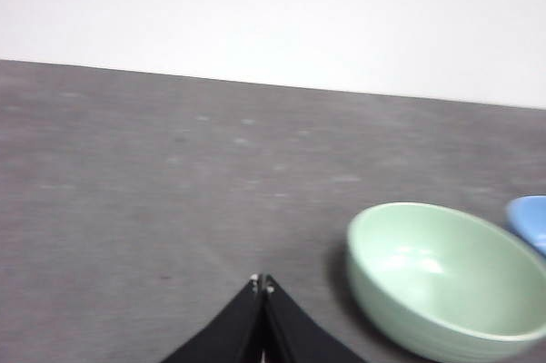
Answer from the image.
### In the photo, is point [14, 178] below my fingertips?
No.

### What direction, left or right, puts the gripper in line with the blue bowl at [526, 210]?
Right, no doubt.

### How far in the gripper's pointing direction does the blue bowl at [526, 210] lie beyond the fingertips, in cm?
That'd be 24.9 centimeters.

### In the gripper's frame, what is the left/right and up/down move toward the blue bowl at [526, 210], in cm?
It's 24.1 centimeters right and 6.6 centimeters down.

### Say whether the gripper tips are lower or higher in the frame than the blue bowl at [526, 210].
The gripper tips are lower in the frame.

